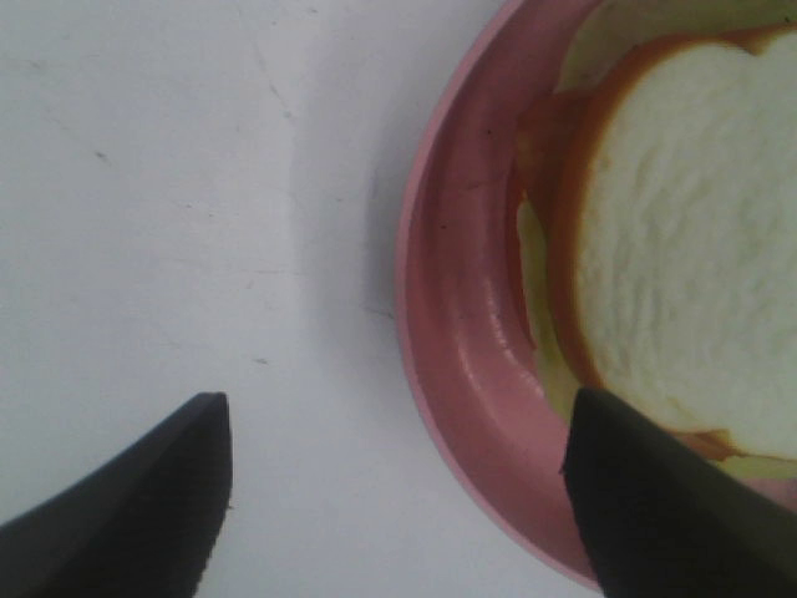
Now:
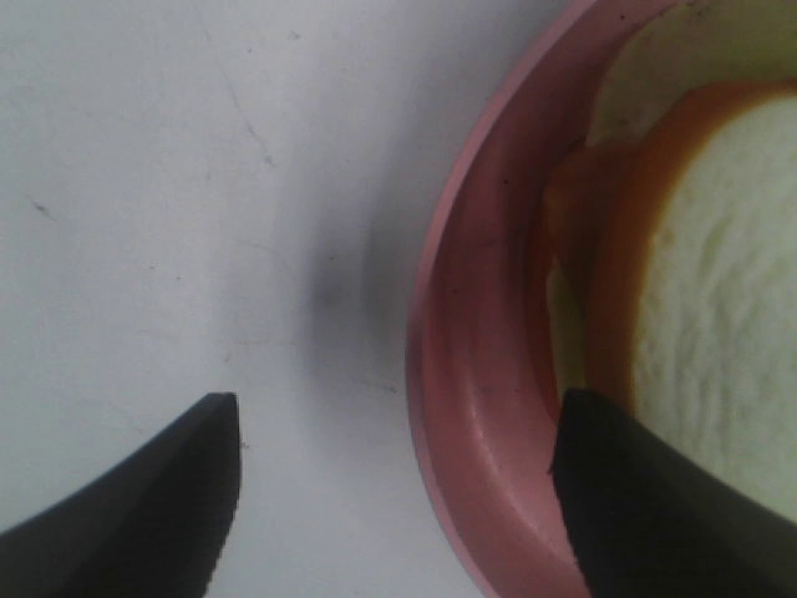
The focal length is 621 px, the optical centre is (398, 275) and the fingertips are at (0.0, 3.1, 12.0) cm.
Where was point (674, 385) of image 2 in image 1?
[612, 288]
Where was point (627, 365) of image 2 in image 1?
[571, 271]
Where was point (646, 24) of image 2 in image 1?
out of view
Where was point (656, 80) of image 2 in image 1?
[611, 37]
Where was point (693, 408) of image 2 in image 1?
[628, 308]
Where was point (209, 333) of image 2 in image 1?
[235, 263]
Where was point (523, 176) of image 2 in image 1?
[505, 127]
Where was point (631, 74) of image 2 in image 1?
[595, 36]
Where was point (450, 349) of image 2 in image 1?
[438, 279]
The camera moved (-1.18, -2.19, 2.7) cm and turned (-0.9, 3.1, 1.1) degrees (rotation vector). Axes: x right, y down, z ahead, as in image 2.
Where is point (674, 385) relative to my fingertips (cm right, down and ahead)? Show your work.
Match in image 1: (612, 288)
Lens distortion: small
Corrected for the turn = (612, 288) rotated by (0.9, -3.1, -1.1) degrees = (575, 274)
Shift in y = 274 - 385 = -111 px
Pixels from centre = 274 - 275 = -1 px
Depth = (focal length * move down - pixels from centre * move ahead) / shift = (621 * (-2.19) - (-1) * 2.7) / (-111) = (-1359.99 - (-2.7)) / (-111) = -1357.29 / (-111) = 12.2 cm
Right of the camera = (x - centre x) * depth / focal length = (674 - 398) * 12.2 / 621 = 5.4 cm
Down from the camera = (y - centre y) * depth / focal length = (385 - 275) * 12.2 / 621 = 2.2 cm
From the fingertips = (right, down, depth) - fingertips = (5.4, 2.2, 12.2) - (0.0, 3.1, 12.0) = (5.4, -0.9, 0.2) cm
If I closed now, would that point be between the fingertips? no
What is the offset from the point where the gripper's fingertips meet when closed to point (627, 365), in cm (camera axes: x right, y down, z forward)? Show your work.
Match in image 1: (571, 271)
Lens distortion: small
Corrected for the turn = (571, 271) rotated by (0.9, -3.1, -1.1) degrees = (535, 258)
Shift in y = 258 - 365 = -107 px
Pixels from centre = 258 - 275 = -17 px
Depth = (focal length * move down - pixels from centre * move ahead) / shift = (621 * (-2.19) - (-17) * 2.7) / (-107) = (-1359.99 - (-45.9)) / (-107) = -1314.09 / (-107) = 12.3 cm
Right of the camera = (x - centre x) * depth / focal length = (627 - 398) * 12.3 / 621 = 4.5 cm
Down from the camera = (y - centre y) * depth / focal length = (365 - 275) * 12.3 / 621 = 1.8 cm
From the fingertips = (right, down, depth) - fingertips = (4.5, 1.8, 12.3) - (0.0, 3.1, 12.0) = (4.5, -1.3, 0.3) cm
If I closed now, would that point be between the fingertips? maybe
